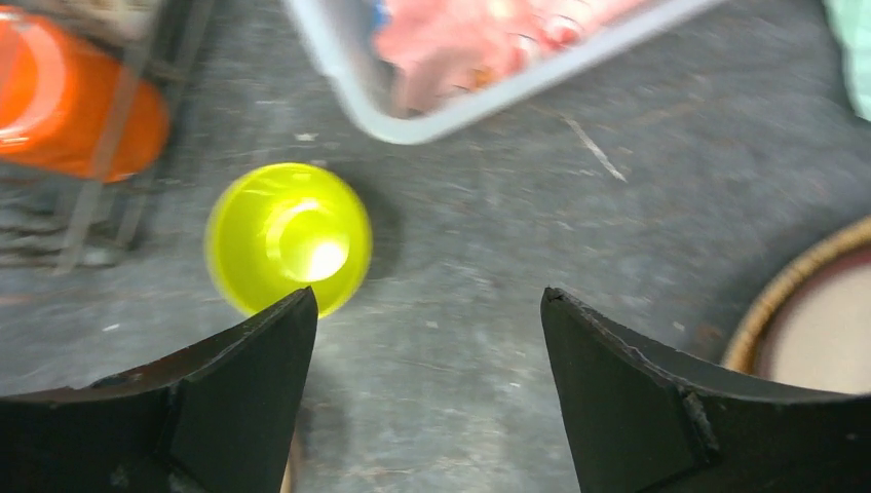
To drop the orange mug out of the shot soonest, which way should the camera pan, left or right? Right
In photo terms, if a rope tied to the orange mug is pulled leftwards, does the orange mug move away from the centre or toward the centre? Away from the centre
